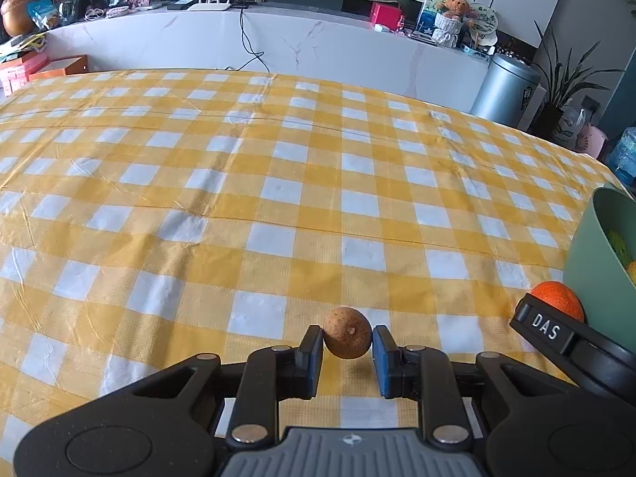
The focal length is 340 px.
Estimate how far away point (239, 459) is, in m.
0.051
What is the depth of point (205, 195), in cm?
23.5
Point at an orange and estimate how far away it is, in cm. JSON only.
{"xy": [552, 293], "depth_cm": 19.9}
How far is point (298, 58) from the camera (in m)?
1.385
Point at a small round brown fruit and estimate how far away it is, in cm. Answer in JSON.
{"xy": [348, 332], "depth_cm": 14.5}
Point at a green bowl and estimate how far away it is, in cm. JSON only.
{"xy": [616, 309], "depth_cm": 16.7}
